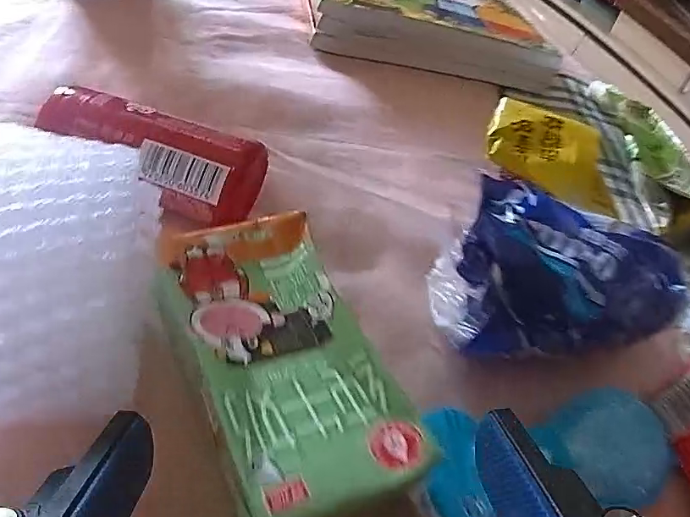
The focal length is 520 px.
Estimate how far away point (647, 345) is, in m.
0.19
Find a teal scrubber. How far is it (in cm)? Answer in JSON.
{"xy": [604, 444], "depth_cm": 14.0}
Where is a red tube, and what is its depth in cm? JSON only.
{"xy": [164, 151], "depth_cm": 16.8}
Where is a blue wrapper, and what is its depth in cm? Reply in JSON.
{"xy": [554, 275], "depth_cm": 13.5}
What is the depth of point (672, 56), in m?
0.89
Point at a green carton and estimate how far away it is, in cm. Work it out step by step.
Pixel: (288, 366)
Opposite edges: (202, 398), (363, 334)
Size in the image = √((363 − 202)² + (398 − 334)²) = 173 px
True size ≈ 4.3 cm
Distance from the camera = focal length × true size ÷ size in the image = 520 × 4.3 ÷ 173 = 12.9 cm
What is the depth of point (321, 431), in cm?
11.5
